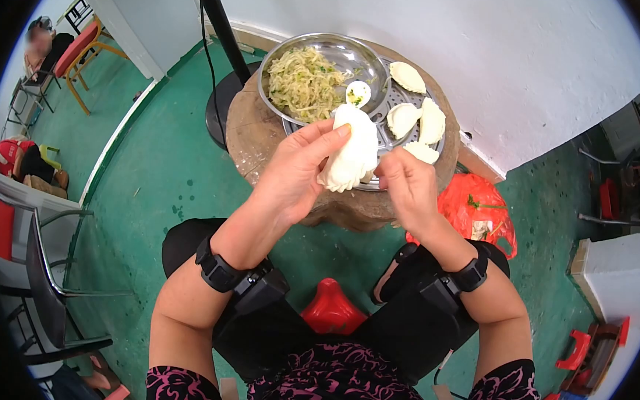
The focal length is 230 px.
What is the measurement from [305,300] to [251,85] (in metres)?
0.617

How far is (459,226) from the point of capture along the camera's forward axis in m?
0.602

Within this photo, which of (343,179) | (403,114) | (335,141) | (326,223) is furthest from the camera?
(326,223)

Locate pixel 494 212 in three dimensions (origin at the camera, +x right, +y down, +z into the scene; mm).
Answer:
(605, 49, 616)

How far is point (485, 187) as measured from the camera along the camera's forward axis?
25.53 inches

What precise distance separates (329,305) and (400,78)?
0.557m

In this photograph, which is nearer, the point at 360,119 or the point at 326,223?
the point at 360,119

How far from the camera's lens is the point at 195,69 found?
0.831 metres

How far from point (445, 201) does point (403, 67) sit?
0.467 metres

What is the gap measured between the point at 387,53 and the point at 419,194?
39.4 centimetres

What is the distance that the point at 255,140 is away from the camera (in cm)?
35.7

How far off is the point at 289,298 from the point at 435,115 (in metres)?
0.649

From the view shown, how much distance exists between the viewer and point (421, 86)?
377 millimetres

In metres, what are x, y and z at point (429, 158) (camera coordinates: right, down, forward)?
(0.183, -0.070, 0.345)

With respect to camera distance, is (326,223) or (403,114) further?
(326,223)

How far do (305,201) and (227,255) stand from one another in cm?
9.3

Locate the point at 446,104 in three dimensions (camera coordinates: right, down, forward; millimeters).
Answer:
(260, -196, 386)

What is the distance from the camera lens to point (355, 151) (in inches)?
8.11

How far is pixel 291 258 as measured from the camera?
0.681 m

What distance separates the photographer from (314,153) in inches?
7.52

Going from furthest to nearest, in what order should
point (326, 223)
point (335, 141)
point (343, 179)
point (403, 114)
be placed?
point (326, 223)
point (403, 114)
point (343, 179)
point (335, 141)

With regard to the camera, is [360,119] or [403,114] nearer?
[360,119]

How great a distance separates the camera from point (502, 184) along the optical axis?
0.770 meters
